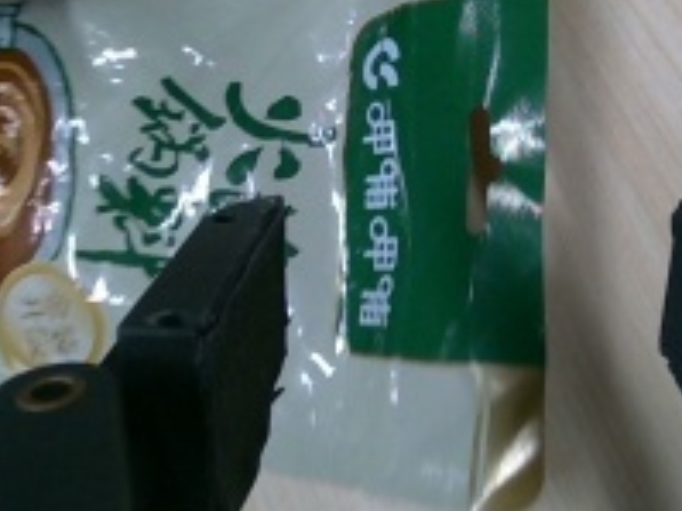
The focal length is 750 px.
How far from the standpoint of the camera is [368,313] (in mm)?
160

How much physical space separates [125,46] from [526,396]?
0.12m

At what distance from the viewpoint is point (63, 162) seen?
0.18 m

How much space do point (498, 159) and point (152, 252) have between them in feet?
0.28

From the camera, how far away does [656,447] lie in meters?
0.14

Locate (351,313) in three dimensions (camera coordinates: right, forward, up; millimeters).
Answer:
(3, 163, -12)

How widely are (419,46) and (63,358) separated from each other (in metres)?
0.11

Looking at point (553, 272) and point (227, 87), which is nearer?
point (553, 272)

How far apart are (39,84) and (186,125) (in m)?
0.04

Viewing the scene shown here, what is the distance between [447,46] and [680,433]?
3.47 inches

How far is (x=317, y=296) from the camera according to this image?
17.0cm

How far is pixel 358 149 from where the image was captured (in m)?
0.16

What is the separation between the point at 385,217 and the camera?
0.16 m

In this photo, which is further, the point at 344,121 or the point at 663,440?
the point at 344,121

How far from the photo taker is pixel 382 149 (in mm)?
158

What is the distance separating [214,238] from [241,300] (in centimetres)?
1.2

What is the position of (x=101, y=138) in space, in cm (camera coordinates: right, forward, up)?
(-5.6, 17.9, 2.8)

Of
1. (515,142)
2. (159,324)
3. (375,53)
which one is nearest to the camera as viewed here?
(159,324)

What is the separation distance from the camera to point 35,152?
18.2cm

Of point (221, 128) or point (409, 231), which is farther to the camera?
point (221, 128)

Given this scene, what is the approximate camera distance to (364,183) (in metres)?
0.16

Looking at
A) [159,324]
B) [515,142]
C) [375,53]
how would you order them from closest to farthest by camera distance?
[159,324] → [515,142] → [375,53]

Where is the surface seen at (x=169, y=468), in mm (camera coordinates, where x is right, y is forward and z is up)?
(-16, 73, -20)
